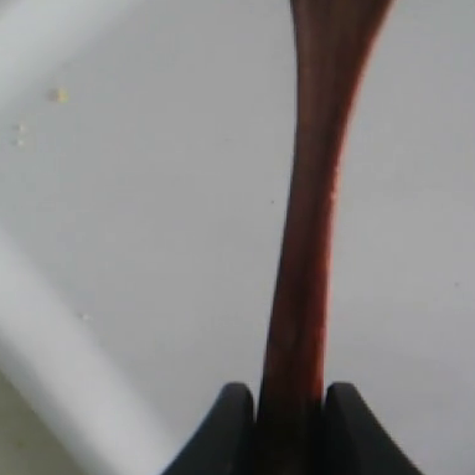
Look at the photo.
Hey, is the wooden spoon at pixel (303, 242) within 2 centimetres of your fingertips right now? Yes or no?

No

